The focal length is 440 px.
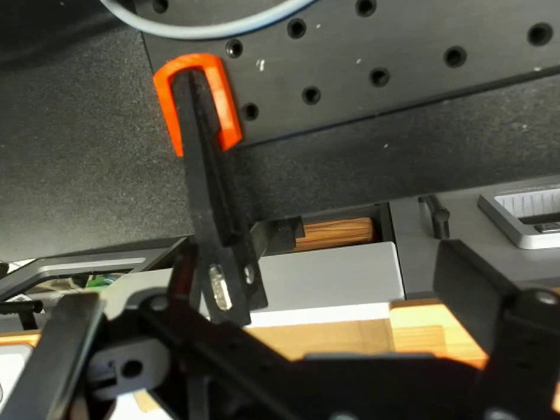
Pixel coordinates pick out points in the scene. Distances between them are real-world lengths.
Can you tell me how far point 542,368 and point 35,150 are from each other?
0.807ft

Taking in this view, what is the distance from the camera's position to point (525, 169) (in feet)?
0.639

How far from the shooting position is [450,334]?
0.340 metres

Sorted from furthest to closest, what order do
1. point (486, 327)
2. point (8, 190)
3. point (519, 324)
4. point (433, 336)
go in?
point (433, 336), point (8, 190), point (486, 327), point (519, 324)

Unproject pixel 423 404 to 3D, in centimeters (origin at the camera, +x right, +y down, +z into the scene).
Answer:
(2.6, 3.5, 8.1)

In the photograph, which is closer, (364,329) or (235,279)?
(235,279)

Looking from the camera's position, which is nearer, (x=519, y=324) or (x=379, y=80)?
(x=519, y=324)

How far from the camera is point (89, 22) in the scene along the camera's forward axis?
0.690 feet

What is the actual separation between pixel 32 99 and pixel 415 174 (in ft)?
0.662

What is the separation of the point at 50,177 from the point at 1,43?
2.94 inches

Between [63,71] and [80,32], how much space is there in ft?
0.074

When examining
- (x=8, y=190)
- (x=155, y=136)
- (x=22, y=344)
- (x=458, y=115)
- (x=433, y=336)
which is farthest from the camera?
(x=22, y=344)

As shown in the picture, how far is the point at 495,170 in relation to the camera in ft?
0.646

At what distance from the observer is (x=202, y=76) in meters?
0.199

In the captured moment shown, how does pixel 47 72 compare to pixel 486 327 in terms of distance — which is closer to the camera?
pixel 486 327

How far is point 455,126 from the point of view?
0.192 meters

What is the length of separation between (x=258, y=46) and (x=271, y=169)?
57 millimetres

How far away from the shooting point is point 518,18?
0.171 meters

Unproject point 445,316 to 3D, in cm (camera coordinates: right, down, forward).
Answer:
(12.3, 8.0, 33.7)

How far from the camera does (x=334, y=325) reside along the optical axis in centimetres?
38.0

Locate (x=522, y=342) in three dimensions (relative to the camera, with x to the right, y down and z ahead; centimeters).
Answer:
(5.0, 2.7, 9.4)

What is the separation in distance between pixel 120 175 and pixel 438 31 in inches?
6.48

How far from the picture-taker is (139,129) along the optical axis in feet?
0.720
